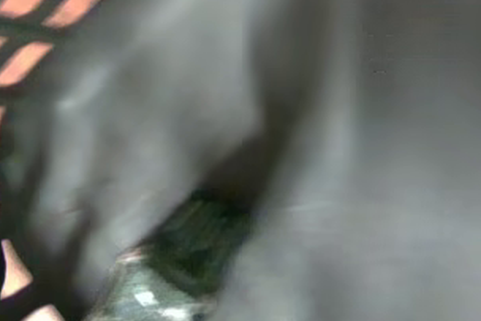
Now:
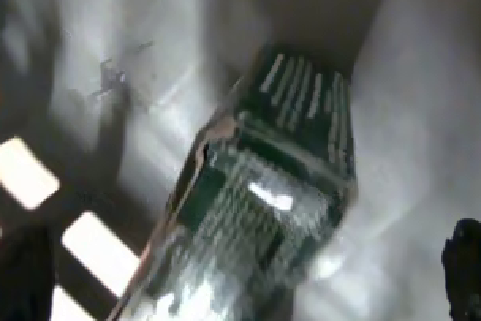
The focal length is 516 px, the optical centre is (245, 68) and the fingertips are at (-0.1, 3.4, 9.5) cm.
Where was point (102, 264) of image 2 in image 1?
out of view
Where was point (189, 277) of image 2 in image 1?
out of view
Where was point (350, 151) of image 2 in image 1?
[222, 277]
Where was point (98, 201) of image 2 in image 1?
[57, 292]
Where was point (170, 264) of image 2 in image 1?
out of view
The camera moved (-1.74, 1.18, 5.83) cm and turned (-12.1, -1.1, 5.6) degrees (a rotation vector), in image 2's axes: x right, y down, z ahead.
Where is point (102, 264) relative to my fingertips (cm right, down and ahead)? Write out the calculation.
Match in image 1: out of view, so can't triangulate
Estimated depth: about 13.5 cm
Right of the camera = (x - centre x) * depth / focal length = (102 - 245) * 13.5 / 516 = -3.7 cm
Down from the camera = (y - centre y) * depth / focal length = (264 - 68) * 13.5 / 516 = 5.1 cm
From the fingertips = (right, down, depth) - fingertips = (-3.7, 5.1, 13.5) - (-0.1, 3.4, 9.5) = (-3.6, 1.7, 4.0) cm
Would closing now pinch that exact spot? no
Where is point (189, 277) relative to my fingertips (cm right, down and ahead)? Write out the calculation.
Match in image 1: out of view, so can't triangulate
Estimated depth: about 8.5 cm
Right of the camera = (x - centre x) * depth / focal length = (189 - 245) * 8.5 / 516 = -0.9 cm
Down from the camera = (y - centre y) * depth / focal length = (277 - 68) * 8.5 / 516 = 3.4 cm
From the fingertips = (right, down, depth) - fingertips = (-0.9, 3.4, 8.5) - (-0.1, 3.4, 9.5) = (-0.8, 0.0, -1.0) cm
Would closing now pinch that exact spot? yes
